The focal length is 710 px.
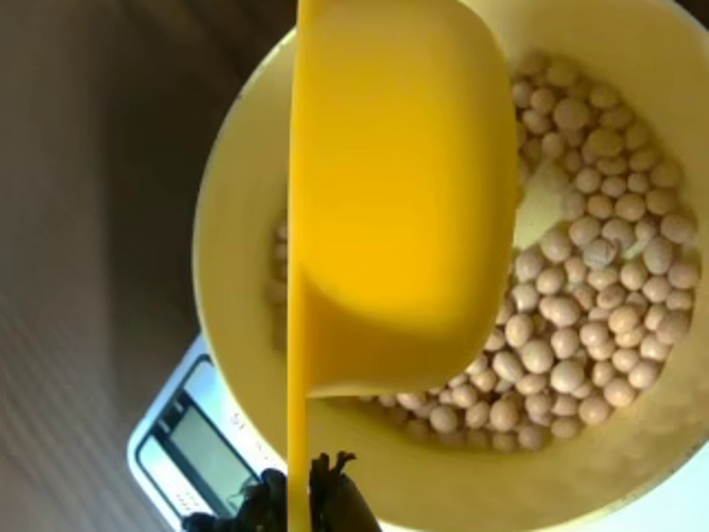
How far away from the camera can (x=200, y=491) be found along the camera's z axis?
241mm

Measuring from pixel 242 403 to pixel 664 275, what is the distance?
0.098 meters

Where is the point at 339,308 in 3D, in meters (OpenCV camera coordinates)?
(-0.002, 0.006, 0.095)

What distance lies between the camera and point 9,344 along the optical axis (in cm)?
30.1

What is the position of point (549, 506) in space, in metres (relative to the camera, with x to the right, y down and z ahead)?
(0.039, 0.048, 0.146)

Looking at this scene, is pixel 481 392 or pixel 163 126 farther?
pixel 163 126

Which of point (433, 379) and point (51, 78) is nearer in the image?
point (433, 379)

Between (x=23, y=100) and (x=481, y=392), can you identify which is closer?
(x=481, y=392)

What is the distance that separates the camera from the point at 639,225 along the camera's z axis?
16.6 cm

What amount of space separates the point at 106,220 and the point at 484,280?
0.217 meters

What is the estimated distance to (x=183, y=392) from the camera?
24.3 cm

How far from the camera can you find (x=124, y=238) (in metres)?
0.280

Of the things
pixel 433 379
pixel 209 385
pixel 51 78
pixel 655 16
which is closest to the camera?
pixel 433 379

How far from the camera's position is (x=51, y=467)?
0.946 feet

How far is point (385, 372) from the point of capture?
0.100m

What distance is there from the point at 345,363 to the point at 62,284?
23.0cm

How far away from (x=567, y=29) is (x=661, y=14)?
25 mm

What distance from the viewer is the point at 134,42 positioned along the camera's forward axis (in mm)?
284

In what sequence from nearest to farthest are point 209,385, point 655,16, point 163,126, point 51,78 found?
point 655,16, point 209,385, point 163,126, point 51,78

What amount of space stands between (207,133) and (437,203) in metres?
0.186

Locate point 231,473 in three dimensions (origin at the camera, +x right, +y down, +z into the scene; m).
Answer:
(-0.042, 0.070, 0.236)

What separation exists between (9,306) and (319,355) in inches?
10.04

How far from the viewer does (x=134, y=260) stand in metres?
0.277
